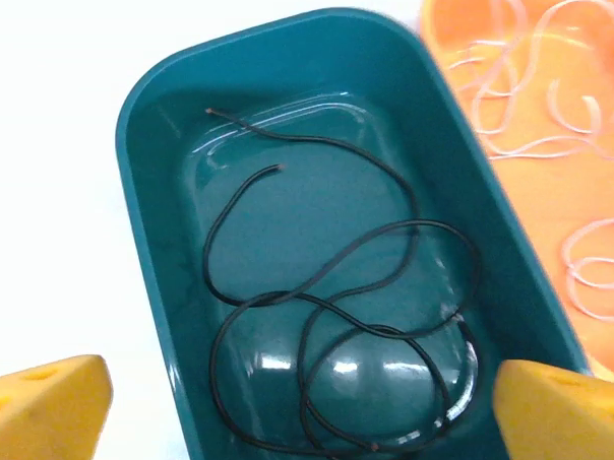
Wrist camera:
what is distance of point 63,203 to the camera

Depth: 24.9 centimeters.

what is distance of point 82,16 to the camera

Depth: 29.0 centimeters.

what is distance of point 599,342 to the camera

Depth: 23.0 centimeters.

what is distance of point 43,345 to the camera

Depth: 22.5 centimeters.

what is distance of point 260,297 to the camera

Depth: 20.4 centimeters.

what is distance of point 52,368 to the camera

Depth: 8.2 centimeters.

